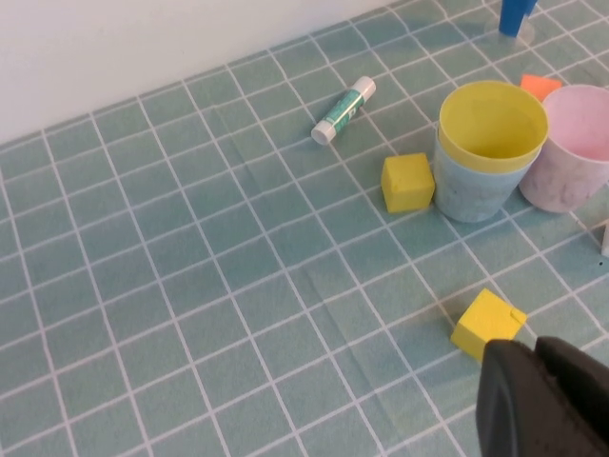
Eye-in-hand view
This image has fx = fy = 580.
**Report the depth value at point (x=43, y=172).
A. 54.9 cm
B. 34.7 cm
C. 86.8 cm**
A

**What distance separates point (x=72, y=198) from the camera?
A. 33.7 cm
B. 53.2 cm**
B

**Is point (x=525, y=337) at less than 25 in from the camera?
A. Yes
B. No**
A

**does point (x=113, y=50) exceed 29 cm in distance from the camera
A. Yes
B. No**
A

